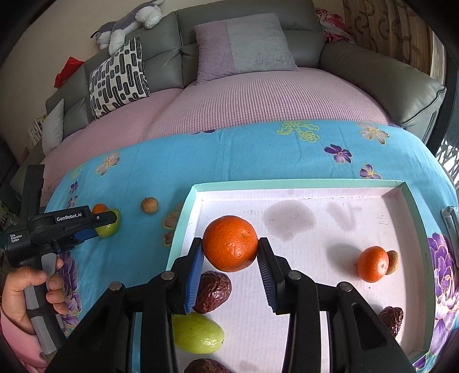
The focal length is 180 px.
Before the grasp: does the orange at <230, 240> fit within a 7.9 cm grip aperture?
Yes
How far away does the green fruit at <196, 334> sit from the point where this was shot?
Somewhere near 10.6 cm.
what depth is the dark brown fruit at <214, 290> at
It's about 13.0 cm away.
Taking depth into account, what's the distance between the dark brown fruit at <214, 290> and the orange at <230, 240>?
5.9 cm
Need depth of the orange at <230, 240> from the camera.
10.4 cm or so.
